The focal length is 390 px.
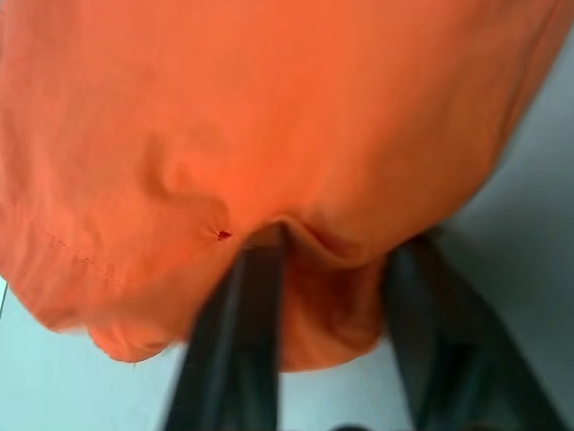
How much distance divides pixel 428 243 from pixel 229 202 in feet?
0.196

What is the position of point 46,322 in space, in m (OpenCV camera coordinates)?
(-0.106, 0.047, 0.169)

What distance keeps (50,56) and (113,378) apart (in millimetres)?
141

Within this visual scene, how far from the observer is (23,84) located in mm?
174

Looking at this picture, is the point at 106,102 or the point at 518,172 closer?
the point at 518,172

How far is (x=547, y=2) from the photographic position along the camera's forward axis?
7.6 centimetres

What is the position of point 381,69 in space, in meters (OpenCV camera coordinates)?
(0.022, -0.034, 0.090)

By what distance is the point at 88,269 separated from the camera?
153mm

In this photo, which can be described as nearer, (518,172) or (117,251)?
(518,172)

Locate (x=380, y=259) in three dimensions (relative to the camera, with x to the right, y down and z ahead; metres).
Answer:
(0.021, 0.010, 0.085)

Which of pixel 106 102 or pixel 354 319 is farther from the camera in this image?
pixel 106 102

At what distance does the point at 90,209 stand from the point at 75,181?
0.016m

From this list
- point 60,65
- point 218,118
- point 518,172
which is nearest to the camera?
point 518,172

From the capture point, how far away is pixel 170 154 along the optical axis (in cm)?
13.0

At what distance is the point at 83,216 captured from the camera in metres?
0.151

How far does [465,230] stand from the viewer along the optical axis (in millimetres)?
84

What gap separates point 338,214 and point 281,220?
1.5cm

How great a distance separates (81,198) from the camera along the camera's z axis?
6.01 inches

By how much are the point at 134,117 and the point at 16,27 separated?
90 mm

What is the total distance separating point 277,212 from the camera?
0.329ft

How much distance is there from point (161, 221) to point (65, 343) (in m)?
0.101

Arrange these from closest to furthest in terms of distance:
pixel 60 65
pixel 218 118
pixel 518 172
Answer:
1. pixel 518 172
2. pixel 218 118
3. pixel 60 65

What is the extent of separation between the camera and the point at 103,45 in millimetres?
153
